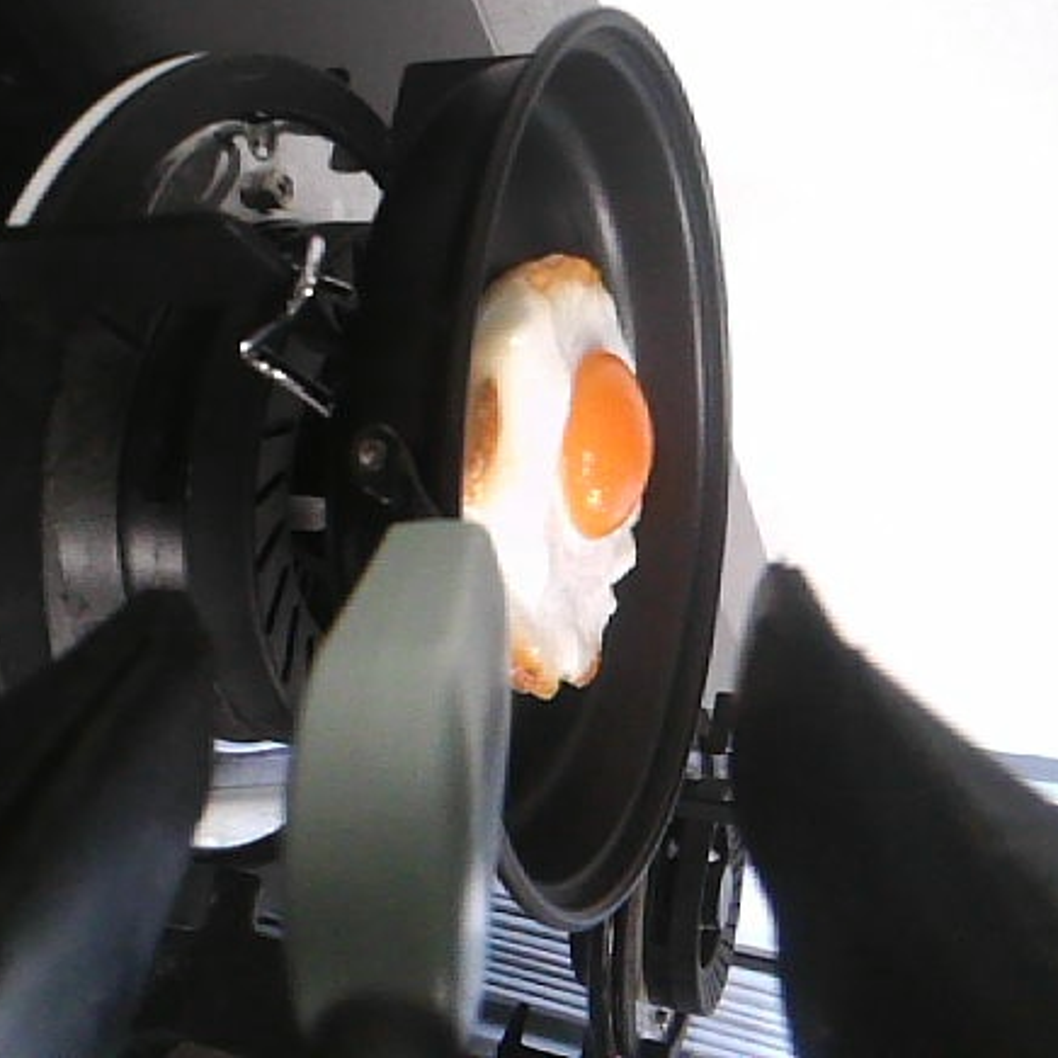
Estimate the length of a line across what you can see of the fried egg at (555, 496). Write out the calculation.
Physical span ≈ 9.1 cm
Endpoints: (547, 697), (565, 256)
Span in pixels = √((565 - 547)² + (697 - 256)²) = 441 px
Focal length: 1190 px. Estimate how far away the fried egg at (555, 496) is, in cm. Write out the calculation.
Distance from the camera = focal length · physical span / span in pixels = 1190 · 9.1 / 441 = 24.6 cm
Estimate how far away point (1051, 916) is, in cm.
7.3
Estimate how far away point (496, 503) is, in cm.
21.1
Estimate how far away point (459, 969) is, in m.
0.087
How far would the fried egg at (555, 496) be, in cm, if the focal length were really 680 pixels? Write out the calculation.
Distance from the camera = focal length · physical span / span in pixels = 680 · 9.1 / 441 = 14.0 cm
